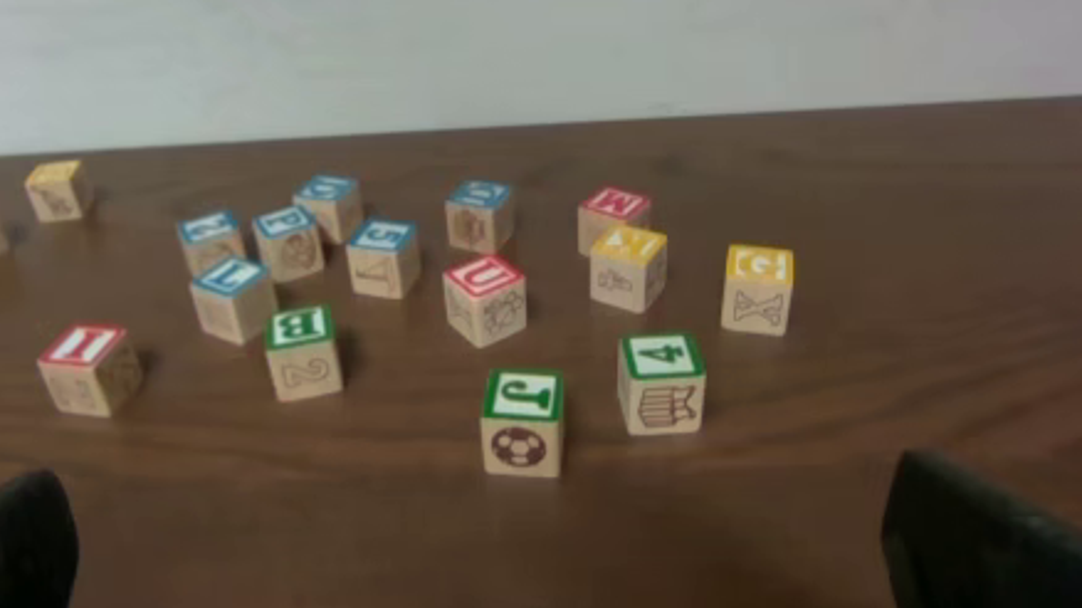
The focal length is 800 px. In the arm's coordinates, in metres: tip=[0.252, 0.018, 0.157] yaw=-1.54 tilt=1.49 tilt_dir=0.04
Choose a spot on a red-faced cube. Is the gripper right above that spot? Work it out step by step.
Red-faced cube: at (92, 376)
Where the gripper would land: below the picture
Error right in the picture ≈ -0.180 m
Error up in the picture ≈ 0.217 m
Picture right, in the arm's axes = (cos(yaw), sin(yaw)) = (cos(-1.54), sin(-1.54)) = (0.031, -1.000)
Picture up, in the arm's axes = (-sin(yaw), cos(yaw)) = (1.000, 0.031)
Move = error right · picture right + error up · picture up = -0.180 · (0.031, -1.000) + 0.217 · (1.000, 0.031) = (0.211, 0.187) m
Goal = tip + move = (0.252, 0.018) + (0.211, 0.187) = (0.463, 0.205) m
Length of the move = √(0.211² + 0.187²) = 0.282 m
Lined up (within 0.02 m)? 0.282 ≥ 0.02, so no
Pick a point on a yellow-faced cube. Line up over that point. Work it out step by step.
Yellow-faced cube: at (757, 295)
Where the gripper would land: below the picture
Error right in the picture ≈ 0.124 m
Error up in the picture ≈ 0.254 m
Picture right, in the arm's axes = (cos(yaw), sin(yaw)) = (cos(-1.54), sin(-1.54)) = (0.031, -1.000)
Picture up, in the arm's axes = (-sin(yaw), cos(yaw)) = (1.000, 0.031)
Move = error right · picture right + error up · picture up = 0.124 · (0.031, -1.000) + 0.254 · (1.000, 0.031) = (0.258, -0.116) m
Goal = tip + move = (0.252, 0.018) + (0.258, -0.116) = (0.510, -0.098) m
Length of the move = √(0.258² + (-0.116)²) = 0.283 m
Lined up already (within 0.02 m)? 0.283 ≥ 0.02, so no
